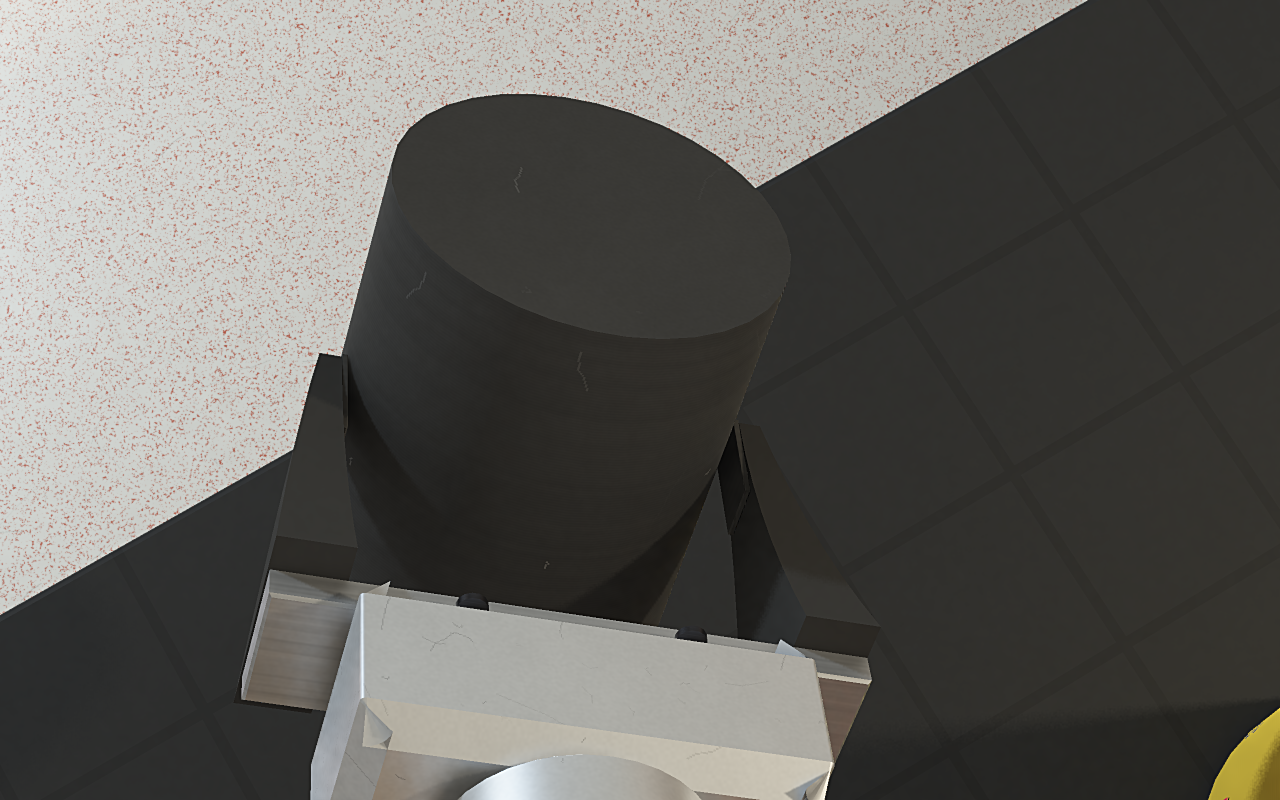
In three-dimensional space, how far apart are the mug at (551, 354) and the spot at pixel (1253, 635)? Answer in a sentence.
Taking depth into account, the mug at (551, 354) and the spot at pixel (1253, 635) are 230 millimetres apart.

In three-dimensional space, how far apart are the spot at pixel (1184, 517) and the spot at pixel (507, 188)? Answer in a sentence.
Taking depth into account, the spot at pixel (1184, 517) and the spot at pixel (507, 188) are 217 millimetres apart.

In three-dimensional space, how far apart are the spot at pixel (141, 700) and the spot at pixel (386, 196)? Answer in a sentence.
Taking depth into account, the spot at pixel (141, 700) and the spot at pixel (386, 196) are 189 millimetres apart.

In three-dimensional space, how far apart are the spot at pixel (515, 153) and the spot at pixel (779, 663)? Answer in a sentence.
Taking depth into account, the spot at pixel (515, 153) and the spot at pixel (779, 663) are 104 millimetres apart.

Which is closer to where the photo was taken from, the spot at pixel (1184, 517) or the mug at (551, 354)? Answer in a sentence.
Between the spot at pixel (1184, 517) and the mug at (551, 354), the one more in the foreground is the mug at (551, 354).

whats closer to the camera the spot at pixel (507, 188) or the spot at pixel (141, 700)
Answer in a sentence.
Of the two, the spot at pixel (507, 188) and the spot at pixel (141, 700), the one nearest the camera is the spot at pixel (507, 188).

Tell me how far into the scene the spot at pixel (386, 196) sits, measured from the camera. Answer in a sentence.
The estimated depth of the spot at pixel (386, 196) from the camera is 452 millimetres.

